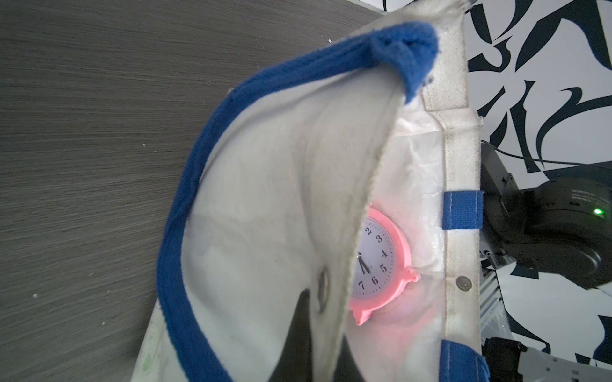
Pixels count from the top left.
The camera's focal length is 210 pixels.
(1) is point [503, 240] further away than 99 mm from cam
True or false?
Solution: True
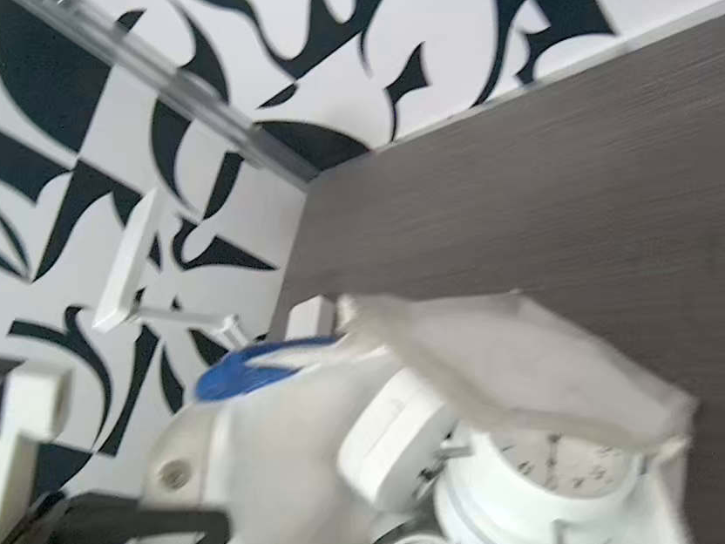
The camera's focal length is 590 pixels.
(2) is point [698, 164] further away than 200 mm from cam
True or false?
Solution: True
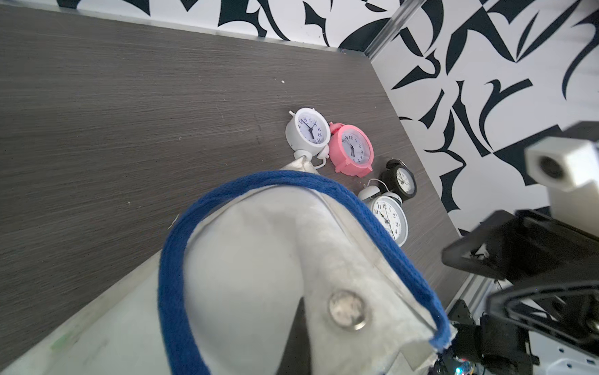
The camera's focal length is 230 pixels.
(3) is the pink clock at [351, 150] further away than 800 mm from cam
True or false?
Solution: False
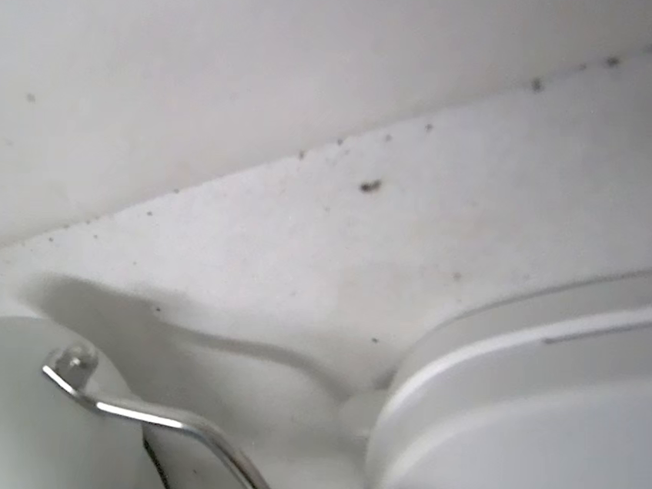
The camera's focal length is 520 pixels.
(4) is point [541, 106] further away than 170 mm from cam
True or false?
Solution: False
